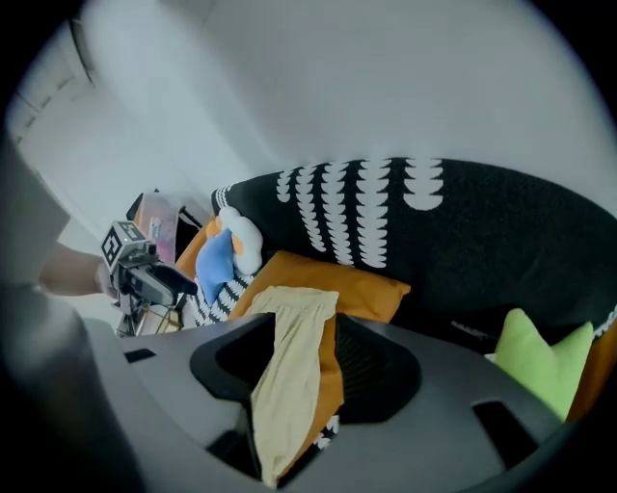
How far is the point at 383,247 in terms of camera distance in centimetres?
22.2

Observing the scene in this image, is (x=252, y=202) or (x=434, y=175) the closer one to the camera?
(x=434, y=175)

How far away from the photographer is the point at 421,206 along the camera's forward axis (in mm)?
150

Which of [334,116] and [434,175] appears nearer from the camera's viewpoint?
[434,175]

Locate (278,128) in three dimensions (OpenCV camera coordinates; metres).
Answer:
(-0.061, -0.227, 0.237)

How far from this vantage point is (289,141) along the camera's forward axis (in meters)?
0.252

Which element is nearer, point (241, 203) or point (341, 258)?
point (341, 258)

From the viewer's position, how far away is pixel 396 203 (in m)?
0.171

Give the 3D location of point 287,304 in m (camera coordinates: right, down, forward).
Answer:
(-0.038, 0.109, 0.248)

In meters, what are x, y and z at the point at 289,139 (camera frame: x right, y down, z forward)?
(-0.038, -0.207, 0.248)

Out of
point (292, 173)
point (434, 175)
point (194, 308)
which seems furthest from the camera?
point (194, 308)

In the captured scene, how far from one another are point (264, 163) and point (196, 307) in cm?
80.2

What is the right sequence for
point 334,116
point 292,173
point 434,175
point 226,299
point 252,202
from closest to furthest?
point 434,175
point 334,116
point 292,173
point 252,202
point 226,299

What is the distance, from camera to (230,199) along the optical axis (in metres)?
0.563

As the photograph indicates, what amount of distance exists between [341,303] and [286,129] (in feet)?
1.099

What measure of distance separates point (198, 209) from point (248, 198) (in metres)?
1.313

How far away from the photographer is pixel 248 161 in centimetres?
37.9

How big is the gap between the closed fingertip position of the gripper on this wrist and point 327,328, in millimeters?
146

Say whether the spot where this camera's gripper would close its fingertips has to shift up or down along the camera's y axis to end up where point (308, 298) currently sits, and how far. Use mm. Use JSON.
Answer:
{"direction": "down", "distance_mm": 41}

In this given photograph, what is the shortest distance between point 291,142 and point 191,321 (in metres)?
1.863

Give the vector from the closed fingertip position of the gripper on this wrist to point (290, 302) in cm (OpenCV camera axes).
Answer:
(-2.6, 5.2, 14.3)

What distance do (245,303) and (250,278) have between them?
19.8 cm

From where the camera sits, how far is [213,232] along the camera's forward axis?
80.2cm

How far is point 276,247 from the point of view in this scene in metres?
0.539

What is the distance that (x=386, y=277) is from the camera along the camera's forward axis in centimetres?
25.0

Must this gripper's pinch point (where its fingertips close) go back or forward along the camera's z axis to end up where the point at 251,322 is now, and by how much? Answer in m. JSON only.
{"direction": "back", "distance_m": 0.033}

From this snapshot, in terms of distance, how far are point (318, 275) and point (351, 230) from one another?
0.125 m
